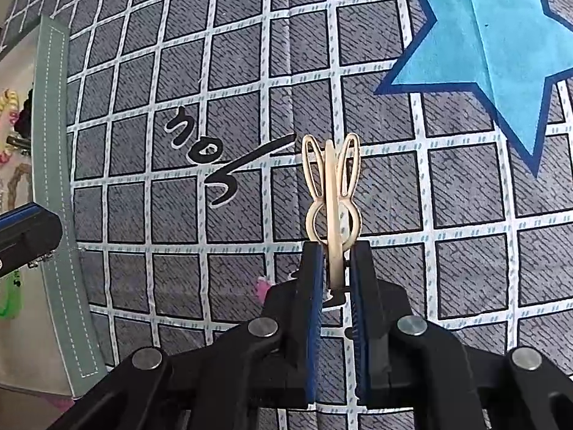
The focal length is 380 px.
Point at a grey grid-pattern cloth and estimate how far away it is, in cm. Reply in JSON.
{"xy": [269, 19], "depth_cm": 20.9}
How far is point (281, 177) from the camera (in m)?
0.191
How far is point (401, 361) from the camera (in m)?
0.071
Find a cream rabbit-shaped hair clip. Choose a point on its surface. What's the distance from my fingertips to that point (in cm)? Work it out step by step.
Where the fingertips would meet: pixel (335, 262), depth ≈ 12.9 cm
Cream rabbit-shaped hair clip: pixel (330, 179), depth ≈ 12.7 cm
Ahead = object depth - fingertip depth = 12.7 - 12.9 = -0.2 cm
Right of the fingertips ≈ -0.2 cm
Down from the fingertips ≈ -3.0 cm
Total distance = sqrt(ahead^2 + right^2 + down^2) = sqrt((-0.2)^2 + (-0.2)^2 + (-3.0)^2) = 3.0 cm
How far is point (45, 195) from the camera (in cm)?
19.9
